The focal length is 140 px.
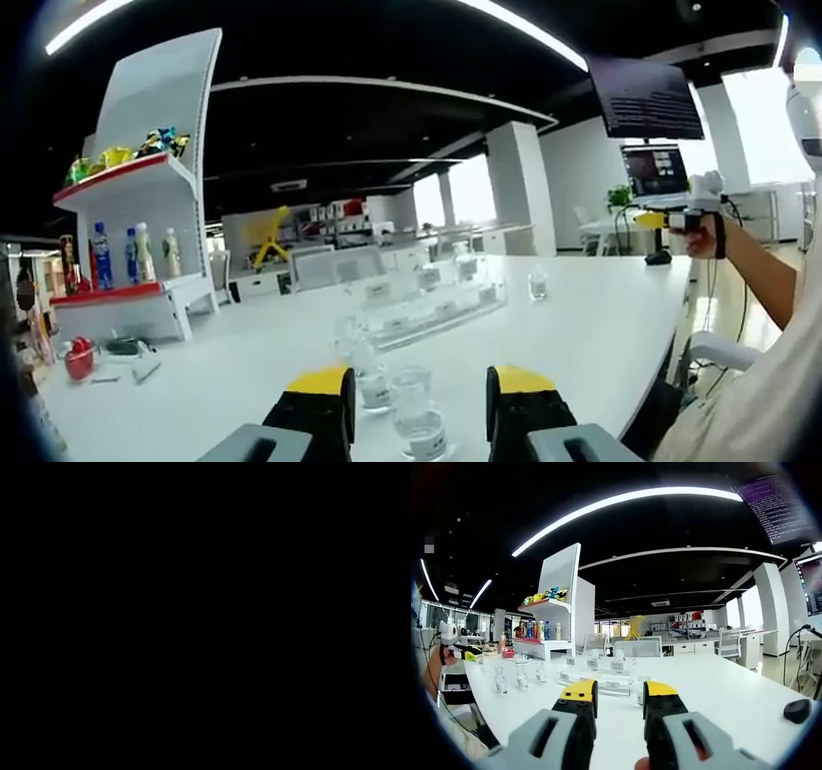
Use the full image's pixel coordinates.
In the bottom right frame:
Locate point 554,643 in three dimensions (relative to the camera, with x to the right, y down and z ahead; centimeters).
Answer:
(-59.7, 23.7, 108.5)

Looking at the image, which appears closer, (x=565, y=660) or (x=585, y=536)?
(x=565, y=660)

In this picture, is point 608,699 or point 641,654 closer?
point 608,699

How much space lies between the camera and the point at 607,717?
274 mm

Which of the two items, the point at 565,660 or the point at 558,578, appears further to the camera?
the point at 558,578

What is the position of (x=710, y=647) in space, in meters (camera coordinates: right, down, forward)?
(1.628, 0.576, 2.076)

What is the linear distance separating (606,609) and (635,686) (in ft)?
17.529

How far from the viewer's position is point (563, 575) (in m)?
1.445

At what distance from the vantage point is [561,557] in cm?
151.8

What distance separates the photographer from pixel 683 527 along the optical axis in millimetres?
2018

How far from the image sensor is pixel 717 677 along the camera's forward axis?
1.407ft

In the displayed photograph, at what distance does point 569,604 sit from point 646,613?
16.242 ft

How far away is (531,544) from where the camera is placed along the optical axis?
1.782m

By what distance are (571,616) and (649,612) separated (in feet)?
16.218

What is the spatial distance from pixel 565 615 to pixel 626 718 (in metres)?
1.247

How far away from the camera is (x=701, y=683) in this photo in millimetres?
421

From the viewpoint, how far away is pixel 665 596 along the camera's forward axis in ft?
17.516

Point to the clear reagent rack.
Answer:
(603, 677)
